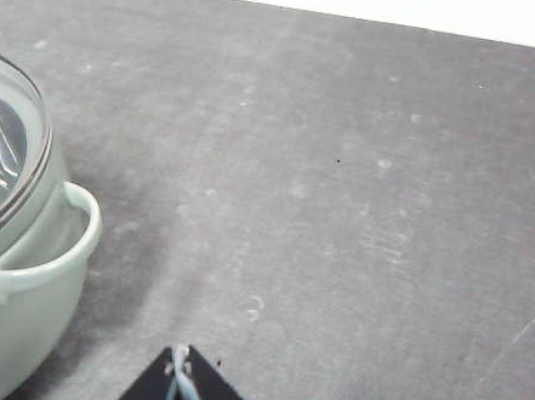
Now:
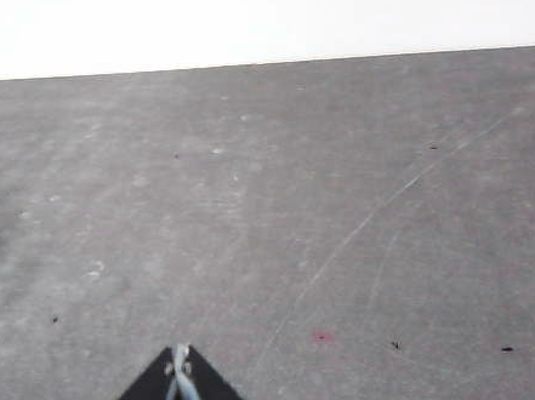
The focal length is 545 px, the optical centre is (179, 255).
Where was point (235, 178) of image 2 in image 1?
[402, 213]
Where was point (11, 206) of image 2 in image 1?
[167, 193]
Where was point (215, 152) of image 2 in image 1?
[380, 165]
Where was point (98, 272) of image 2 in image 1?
[259, 311]
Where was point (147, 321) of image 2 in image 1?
[309, 392]
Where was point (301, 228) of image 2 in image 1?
[469, 308]
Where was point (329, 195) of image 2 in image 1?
[502, 268]
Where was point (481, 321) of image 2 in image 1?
out of view
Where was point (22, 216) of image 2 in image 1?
[179, 210]
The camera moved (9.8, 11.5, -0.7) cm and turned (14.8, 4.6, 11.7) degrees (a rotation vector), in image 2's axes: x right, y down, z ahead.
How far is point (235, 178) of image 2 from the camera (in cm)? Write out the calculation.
In image 1: (402, 213)
Lens distortion: small
Corrected for the turn = (402, 213) rotated by (-14.8, -4.6, -11.7) degrees = (355, 314)
Shift in y = 314 - 178 = 136 px
Pixels from centre = 314 - 255 = 59 px
Depth = (focal length × move down - pixels from centre × move ahead) / shift = (545 × 11.5 - 59 × (-0.7)) / 136 = (6267.5 - (-41.3)) / 136 = 6308.8 / 136 = 46.4 cm
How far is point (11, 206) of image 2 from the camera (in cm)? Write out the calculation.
In image 1: (167, 193)
Lens distortion: small
Corrected for the turn = (167, 193) rotated by (-14.8, -4.6, -11.7) degrees = (125, 342)
Shift in y = 342 - 206 = 136 px
Pixels from centre = 342 - 255 = 87 px
Depth = (focal length × move down - pixels from centre × move ahead) / shift = (545 × 11.5 - 87 × (-0.7)) / 136 = (6267.5 - (-60.9)) / 136 = 6328.4 / 136 = 46.5 cm
